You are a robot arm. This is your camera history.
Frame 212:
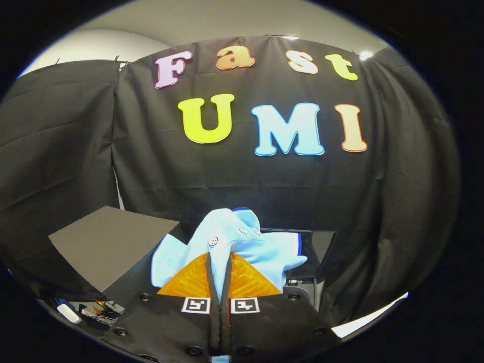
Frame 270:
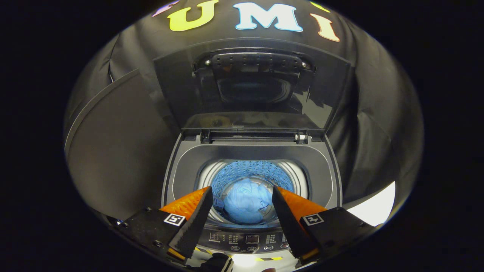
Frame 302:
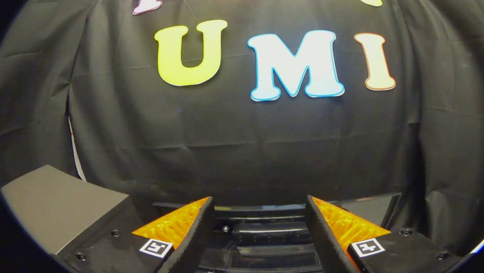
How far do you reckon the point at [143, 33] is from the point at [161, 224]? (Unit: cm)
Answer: 90.0 cm.
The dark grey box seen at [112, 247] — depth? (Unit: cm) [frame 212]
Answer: 26.5 cm.
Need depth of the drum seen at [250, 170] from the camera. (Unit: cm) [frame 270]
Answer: 30.3 cm.
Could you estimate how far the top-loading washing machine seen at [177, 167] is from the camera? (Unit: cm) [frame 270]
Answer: 23.4 cm.
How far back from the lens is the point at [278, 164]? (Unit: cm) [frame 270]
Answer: 30.2 cm.
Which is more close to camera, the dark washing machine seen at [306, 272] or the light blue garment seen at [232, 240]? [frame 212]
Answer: The light blue garment.
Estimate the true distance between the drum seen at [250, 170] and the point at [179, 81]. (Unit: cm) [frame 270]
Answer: 27.4 cm.
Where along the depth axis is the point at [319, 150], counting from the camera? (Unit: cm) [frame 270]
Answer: 26.0 cm.
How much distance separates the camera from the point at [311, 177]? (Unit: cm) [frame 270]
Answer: 27.1 cm.
